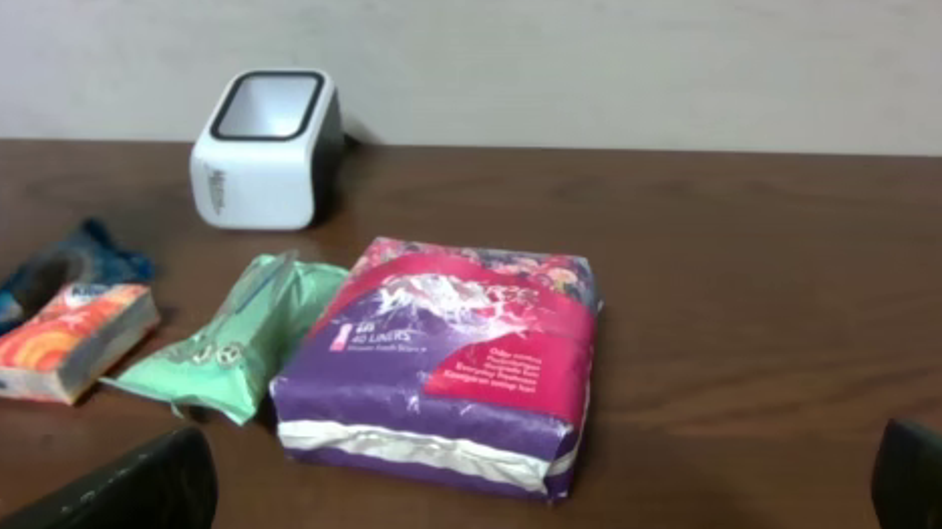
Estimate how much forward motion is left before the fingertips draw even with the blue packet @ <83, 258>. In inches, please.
Close to 10.6 inches.
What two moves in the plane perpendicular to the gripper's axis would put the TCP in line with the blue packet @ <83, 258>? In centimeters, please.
Move 26.8 centimeters left and 9.3 centimeters down.
